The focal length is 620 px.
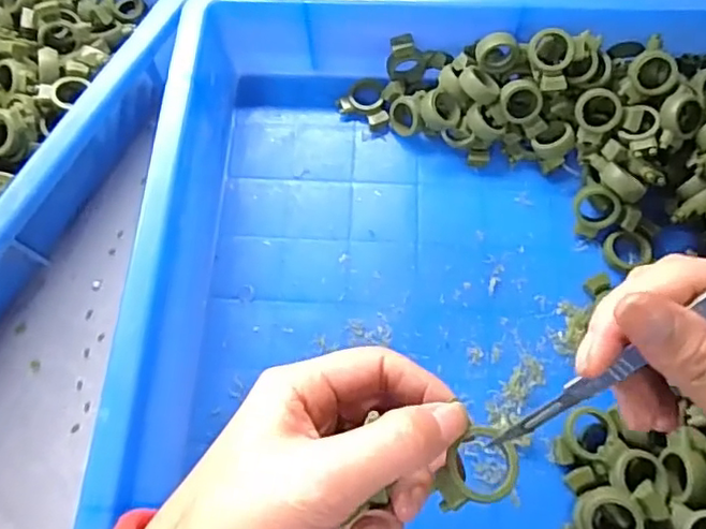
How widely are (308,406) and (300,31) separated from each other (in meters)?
0.257

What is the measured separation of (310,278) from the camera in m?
0.401

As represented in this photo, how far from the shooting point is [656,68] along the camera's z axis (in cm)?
37.6

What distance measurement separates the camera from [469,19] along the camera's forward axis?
386 millimetres

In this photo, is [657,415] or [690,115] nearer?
[657,415]

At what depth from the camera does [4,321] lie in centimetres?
40.2

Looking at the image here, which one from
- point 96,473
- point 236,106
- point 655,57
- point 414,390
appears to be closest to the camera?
point 414,390

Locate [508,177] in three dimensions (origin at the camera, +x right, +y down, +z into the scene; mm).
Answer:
(103, -60, 412)

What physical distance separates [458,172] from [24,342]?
11.75 inches

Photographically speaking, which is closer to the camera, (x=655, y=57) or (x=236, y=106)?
(x=655, y=57)

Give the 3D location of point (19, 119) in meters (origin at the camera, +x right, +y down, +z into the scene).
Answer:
(-0.189, -0.083, 0.344)

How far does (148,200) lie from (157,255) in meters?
0.032

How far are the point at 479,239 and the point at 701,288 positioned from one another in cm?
20.3

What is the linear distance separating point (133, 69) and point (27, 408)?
21.4 centimetres

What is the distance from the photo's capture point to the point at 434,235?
0.404m

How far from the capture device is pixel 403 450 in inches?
9.03

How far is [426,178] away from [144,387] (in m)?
0.216

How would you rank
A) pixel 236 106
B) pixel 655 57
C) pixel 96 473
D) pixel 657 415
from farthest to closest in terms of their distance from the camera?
pixel 236 106, pixel 655 57, pixel 96 473, pixel 657 415

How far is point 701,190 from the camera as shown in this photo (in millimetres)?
369

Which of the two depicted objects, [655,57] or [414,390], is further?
[655,57]

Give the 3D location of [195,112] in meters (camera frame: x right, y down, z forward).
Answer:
(-0.095, -0.093, 0.367)

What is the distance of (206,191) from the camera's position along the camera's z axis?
0.391m

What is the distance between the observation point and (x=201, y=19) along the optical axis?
1.220 feet
